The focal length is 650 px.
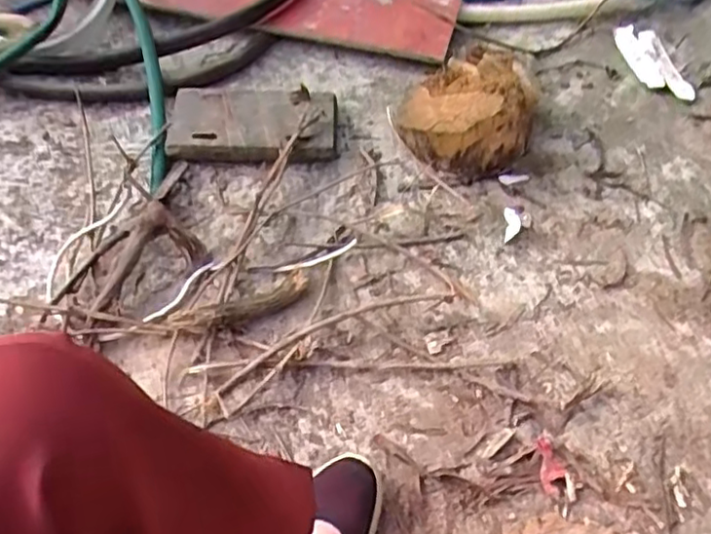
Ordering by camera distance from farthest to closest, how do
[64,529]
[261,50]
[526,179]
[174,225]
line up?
[261,50], [526,179], [174,225], [64,529]

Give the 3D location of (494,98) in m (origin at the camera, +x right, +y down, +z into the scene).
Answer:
(0.192, -0.232, 0.904)

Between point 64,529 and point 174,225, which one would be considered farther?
point 174,225

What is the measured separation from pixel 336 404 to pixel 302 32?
0.731 metres

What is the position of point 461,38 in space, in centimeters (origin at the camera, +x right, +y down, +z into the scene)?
(19.3, -41.8, 119.8)

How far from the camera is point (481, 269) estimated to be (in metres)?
0.865

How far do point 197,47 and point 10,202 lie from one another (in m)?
0.404

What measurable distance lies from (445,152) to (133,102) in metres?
0.506

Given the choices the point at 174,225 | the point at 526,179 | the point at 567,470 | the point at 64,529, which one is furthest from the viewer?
the point at 526,179

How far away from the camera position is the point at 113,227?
87.0 centimetres

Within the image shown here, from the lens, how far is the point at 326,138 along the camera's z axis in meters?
1.005

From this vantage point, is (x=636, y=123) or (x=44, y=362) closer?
(x=44, y=362)

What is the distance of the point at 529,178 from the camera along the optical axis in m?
0.973

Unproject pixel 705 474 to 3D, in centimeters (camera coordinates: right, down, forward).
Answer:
(37.9, 22.4, 70.9)

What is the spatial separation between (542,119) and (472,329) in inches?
16.87

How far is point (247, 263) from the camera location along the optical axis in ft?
2.852

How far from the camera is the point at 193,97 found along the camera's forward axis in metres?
1.041

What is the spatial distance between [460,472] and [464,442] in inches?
1.33

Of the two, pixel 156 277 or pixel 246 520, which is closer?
pixel 246 520

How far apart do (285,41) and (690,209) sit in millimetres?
728

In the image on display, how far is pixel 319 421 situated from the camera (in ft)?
2.465

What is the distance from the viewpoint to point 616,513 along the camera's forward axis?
68.3cm

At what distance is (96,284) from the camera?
0.842m
